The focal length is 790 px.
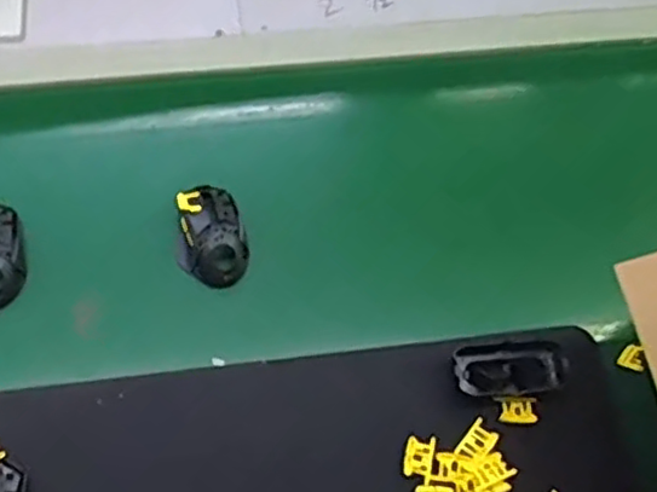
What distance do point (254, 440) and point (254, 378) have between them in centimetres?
6.4

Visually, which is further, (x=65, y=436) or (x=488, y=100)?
(x=488, y=100)

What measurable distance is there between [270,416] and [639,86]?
714 millimetres

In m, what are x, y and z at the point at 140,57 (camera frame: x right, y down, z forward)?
(-0.243, -0.243, 1.024)

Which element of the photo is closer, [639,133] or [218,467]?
[218,467]

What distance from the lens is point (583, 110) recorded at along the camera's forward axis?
1.164 meters

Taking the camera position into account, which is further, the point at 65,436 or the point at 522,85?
the point at 522,85

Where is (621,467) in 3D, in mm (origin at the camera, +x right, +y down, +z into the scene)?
(288, 220, 790)

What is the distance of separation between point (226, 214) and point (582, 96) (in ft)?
1.860

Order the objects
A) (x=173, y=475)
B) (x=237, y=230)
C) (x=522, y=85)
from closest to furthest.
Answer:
(x=173, y=475)
(x=237, y=230)
(x=522, y=85)

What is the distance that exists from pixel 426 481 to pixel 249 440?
0.176m

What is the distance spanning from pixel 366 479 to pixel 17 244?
17.10 inches

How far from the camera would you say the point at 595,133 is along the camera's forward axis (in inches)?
47.33

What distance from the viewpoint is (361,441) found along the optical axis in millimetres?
773

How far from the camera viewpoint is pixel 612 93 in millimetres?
1129

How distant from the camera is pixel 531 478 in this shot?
0.776 metres

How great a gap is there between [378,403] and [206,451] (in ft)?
0.579

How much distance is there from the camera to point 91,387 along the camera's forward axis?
77.7 centimetres

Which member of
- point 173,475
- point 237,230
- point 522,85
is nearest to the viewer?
point 173,475

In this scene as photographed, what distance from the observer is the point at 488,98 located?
3.788 ft

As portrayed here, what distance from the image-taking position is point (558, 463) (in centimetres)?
79.0

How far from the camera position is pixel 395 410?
2.586 feet

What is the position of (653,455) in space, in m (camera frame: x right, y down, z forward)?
(0.322, 0.209, 0.797)
